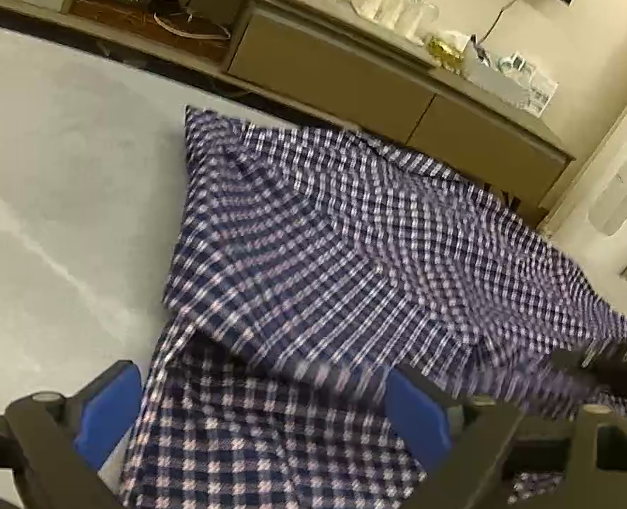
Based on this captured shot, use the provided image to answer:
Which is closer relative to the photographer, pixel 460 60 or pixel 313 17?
pixel 313 17

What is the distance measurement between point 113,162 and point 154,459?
239mm

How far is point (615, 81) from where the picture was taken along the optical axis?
1802 millimetres

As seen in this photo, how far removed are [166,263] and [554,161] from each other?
1615 millimetres

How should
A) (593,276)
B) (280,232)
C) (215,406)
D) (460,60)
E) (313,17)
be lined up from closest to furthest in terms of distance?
(215,406) < (280,232) < (593,276) < (313,17) < (460,60)

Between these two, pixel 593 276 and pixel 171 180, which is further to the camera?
pixel 593 276

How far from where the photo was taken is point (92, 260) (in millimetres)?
293

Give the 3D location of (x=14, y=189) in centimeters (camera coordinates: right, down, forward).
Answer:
(-19.3, -4.3, 30.2)

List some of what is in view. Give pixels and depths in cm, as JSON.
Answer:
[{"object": "blue-and-white checked woven cloth shirt", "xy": [330, 253], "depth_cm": 38.7}]

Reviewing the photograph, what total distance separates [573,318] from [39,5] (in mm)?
1436

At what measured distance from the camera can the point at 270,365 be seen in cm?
26.6

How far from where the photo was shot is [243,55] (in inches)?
51.64

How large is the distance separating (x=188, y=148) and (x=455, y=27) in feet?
5.10

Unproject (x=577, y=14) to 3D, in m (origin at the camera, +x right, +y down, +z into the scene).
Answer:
(0.997, -0.878, 1.628)

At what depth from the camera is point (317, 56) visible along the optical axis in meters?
1.33

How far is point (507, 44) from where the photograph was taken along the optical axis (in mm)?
1702

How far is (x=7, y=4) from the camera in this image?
1.15 metres

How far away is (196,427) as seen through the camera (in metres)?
0.24
